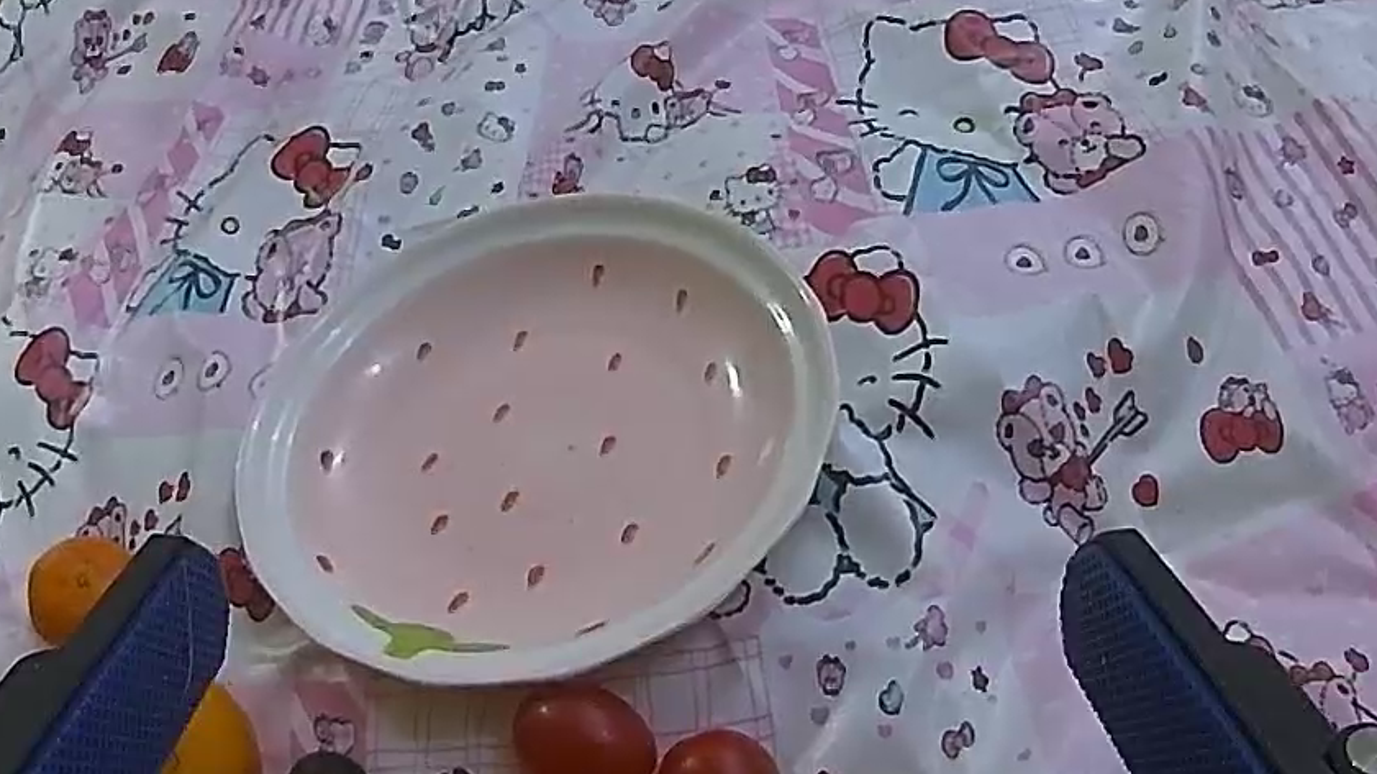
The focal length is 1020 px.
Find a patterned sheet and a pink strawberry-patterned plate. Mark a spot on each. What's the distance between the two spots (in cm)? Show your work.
Patterned sheet: at (1238, 151), depth: about 33.4 cm
Pink strawberry-patterned plate: at (545, 433), depth: about 34.1 cm
Gap across the image: about 27.6 cm
Depth gap = 34.1 - 33.4 = 0.7 cm
Distance = sqrt(gap across the image^2 + depth gap^2) = sqrt(27.6^2 + 0.7^2) = 27.6 cm
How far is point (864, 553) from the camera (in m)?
0.275
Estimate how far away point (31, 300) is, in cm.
39.2
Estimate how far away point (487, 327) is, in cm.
38.1
